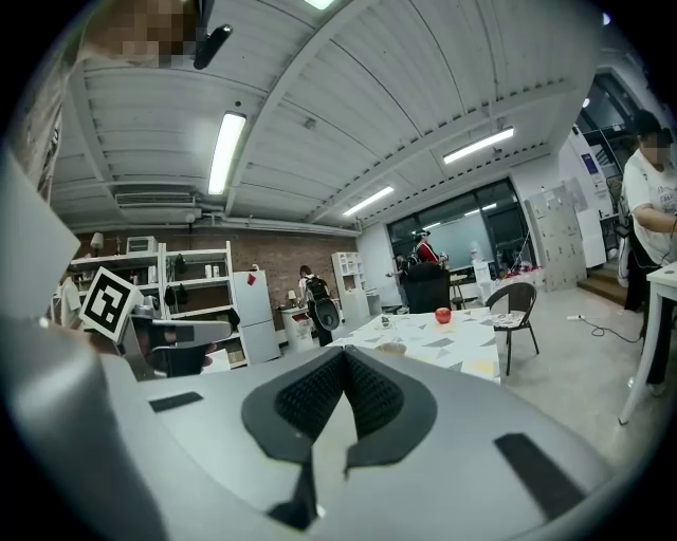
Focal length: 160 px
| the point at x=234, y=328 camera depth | 6.7 feet |
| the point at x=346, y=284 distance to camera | 14.7 feet |
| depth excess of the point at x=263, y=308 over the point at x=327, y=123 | 2.9 feet |
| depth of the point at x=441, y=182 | 10.6 feet |
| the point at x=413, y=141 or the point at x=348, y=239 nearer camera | the point at x=413, y=141 |
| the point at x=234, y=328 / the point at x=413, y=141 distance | 12.8 feet |
